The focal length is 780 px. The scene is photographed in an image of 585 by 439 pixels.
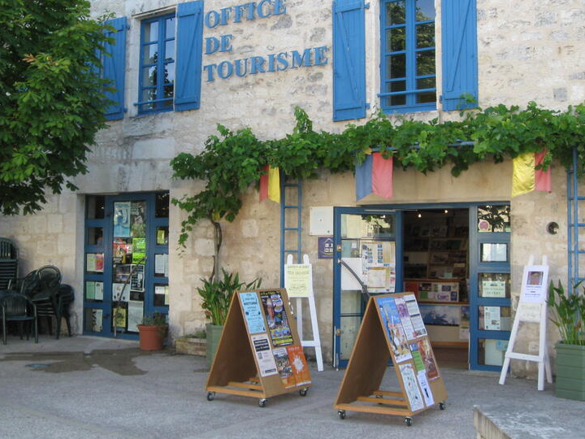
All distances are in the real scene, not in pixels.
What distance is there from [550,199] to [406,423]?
3.20 meters

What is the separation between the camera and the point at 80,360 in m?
9.89

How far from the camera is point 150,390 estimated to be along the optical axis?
7.93m

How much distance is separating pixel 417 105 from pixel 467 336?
137 inches

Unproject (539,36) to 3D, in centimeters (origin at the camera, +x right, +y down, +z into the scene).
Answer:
(266, -196, 839)

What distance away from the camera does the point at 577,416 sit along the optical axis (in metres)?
6.64

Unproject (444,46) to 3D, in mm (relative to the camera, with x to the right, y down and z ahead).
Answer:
(1723, -1963, 8873)

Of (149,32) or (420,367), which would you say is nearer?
(420,367)

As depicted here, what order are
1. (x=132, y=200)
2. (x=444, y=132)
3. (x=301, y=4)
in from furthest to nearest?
(x=132, y=200), (x=301, y=4), (x=444, y=132)

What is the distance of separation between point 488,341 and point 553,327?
37.3 inches

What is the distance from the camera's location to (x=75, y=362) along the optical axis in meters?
9.75

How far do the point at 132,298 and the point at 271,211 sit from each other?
300 cm

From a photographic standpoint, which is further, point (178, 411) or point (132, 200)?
point (132, 200)

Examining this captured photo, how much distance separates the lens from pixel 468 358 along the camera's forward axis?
31.3 feet

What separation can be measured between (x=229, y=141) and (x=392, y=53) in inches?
88.1

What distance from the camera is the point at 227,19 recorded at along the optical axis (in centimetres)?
1054

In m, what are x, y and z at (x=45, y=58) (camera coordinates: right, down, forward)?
(-2.67, -1.73, 8.32)

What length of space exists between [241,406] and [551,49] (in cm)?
489

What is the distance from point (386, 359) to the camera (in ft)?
22.3

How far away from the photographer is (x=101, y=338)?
39.0 feet

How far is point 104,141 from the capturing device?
463 inches

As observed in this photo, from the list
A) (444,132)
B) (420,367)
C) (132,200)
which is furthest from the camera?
(132,200)
